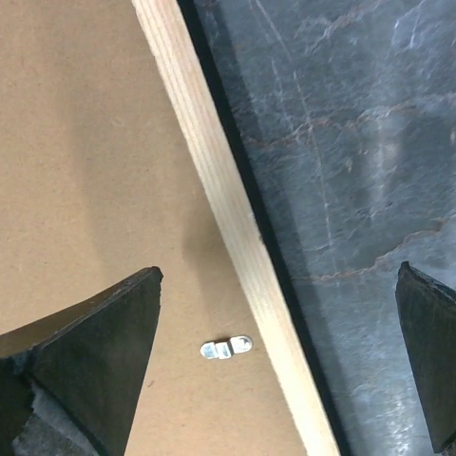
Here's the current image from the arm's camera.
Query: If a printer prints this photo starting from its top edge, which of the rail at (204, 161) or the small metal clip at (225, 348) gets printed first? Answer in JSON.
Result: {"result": "the rail"}
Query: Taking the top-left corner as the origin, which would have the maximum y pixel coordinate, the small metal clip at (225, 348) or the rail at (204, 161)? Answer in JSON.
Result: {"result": "the small metal clip"}
